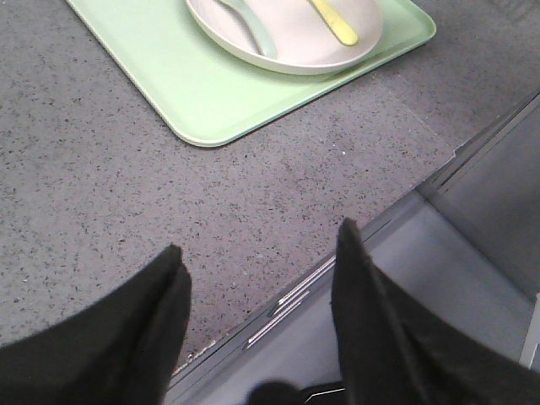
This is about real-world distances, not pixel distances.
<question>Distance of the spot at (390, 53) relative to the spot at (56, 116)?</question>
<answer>About 362mm</answer>
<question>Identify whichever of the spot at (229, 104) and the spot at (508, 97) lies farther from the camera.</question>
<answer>The spot at (508, 97)</answer>
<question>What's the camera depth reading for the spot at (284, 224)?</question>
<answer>About 340mm</answer>
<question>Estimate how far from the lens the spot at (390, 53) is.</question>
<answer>About 490mm</answer>
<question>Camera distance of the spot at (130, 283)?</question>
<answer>About 93mm</answer>
